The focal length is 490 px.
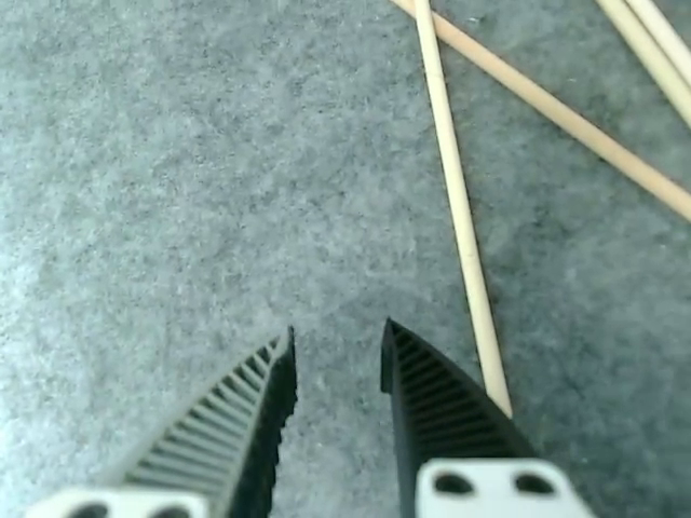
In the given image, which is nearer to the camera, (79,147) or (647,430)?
(647,430)

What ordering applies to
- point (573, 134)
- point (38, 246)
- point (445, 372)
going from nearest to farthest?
1. point (445, 372)
2. point (573, 134)
3. point (38, 246)

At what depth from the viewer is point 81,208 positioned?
17.4cm

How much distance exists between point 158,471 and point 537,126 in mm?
140

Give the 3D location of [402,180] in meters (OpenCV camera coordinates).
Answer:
(0.019, -0.026, 0.157)

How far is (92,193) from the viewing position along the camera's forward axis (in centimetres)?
17.5

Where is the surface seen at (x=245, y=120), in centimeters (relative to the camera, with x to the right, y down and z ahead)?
(-3.4, -4.9, 17.1)

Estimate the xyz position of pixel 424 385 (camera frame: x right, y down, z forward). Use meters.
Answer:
(0.017, 0.026, 0.102)

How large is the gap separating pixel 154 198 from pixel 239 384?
9.5cm

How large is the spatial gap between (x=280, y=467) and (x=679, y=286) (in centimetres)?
12.4

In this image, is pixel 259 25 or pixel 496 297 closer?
pixel 496 297

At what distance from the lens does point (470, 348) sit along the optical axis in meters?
0.142

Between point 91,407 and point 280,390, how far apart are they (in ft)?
0.278

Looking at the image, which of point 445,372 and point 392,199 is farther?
point 392,199

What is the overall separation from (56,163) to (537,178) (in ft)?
0.553

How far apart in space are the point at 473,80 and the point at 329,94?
4.8 centimetres

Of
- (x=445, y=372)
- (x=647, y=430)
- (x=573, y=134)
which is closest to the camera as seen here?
(x=445, y=372)

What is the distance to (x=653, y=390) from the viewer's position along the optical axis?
131 millimetres

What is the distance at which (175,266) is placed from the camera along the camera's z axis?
16.3cm

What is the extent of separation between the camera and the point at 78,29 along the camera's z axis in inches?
7.64

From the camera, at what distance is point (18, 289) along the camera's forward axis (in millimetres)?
171

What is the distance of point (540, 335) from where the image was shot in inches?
5.48

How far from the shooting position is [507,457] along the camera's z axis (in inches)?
3.20
